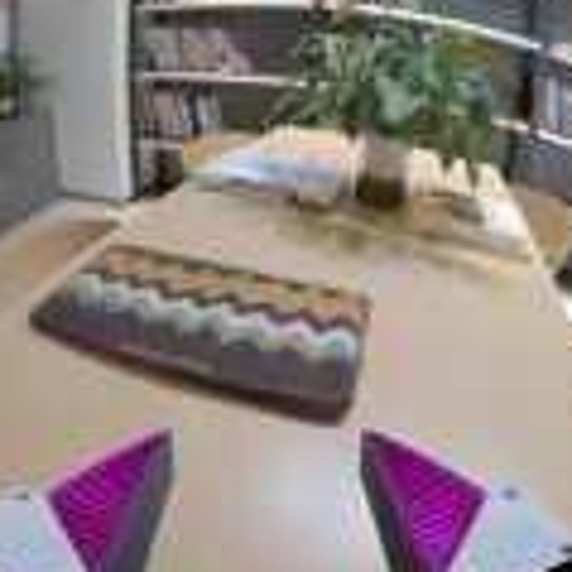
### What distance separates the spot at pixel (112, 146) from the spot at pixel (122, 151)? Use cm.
The estimated distance from the spot at pixel (122, 151) to the spot at pixel (112, 146) is 7 cm.

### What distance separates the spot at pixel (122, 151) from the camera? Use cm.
The spot at pixel (122, 151) sits 224 cm from the camera.

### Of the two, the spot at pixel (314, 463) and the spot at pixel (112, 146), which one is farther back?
In terms of distance to the camera, between the spot at pixel (314, 463) and the spot at pixel (112, 146) the larger belongs to the spot at pixel (112, 146).

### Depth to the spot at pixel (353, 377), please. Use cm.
From the viewpoint of this photo, the spot at pixel (353, 377) is 36 cm away.

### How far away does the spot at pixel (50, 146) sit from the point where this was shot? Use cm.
From where the picture was taken, the spot at pixel (50, 146) is about 227 cm away.

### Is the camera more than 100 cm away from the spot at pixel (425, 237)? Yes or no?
no

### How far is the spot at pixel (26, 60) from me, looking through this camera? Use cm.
From the viewpoint of this photo, the spot at pixel (26, 60) is 190 cm away.

